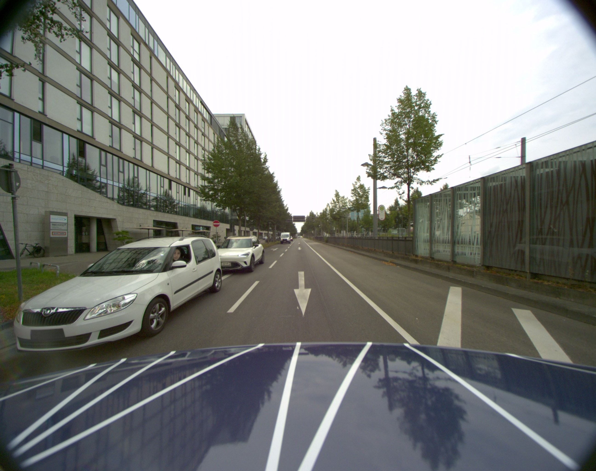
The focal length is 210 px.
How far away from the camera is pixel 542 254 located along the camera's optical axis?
4.68 meters

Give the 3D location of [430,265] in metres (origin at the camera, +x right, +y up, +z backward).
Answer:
(5.17, -1.07, -8.25)

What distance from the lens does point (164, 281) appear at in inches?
148

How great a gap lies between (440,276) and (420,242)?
236 centimetres

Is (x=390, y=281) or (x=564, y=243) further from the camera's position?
(x=390, y=281)

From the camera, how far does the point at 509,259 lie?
5.41m

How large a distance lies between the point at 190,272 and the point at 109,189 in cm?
2555

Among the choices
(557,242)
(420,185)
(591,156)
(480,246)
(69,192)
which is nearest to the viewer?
(591,156)

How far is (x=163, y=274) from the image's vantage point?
382 centimetres

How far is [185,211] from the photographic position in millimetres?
35265

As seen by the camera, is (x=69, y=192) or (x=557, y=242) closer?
(x=557, y=242)

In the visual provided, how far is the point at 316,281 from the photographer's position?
762 cm

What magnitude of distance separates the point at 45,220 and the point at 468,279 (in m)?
25.9

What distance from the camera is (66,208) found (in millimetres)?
17015

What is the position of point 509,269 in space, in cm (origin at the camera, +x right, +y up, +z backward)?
(541, -82, -539)

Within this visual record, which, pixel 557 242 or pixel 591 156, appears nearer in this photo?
pixel 591 156

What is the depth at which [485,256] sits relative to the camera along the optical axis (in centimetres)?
595

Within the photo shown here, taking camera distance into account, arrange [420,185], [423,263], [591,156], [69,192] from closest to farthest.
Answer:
[591,156], [423,263], [420,185], [69,192]

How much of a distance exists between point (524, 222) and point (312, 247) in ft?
74.2

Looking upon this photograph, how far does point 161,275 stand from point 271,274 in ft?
18.4

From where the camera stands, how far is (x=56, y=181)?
53.4 ft

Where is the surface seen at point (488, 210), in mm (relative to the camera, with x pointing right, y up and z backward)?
(5392, 779, -5959)

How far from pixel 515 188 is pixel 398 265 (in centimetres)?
531
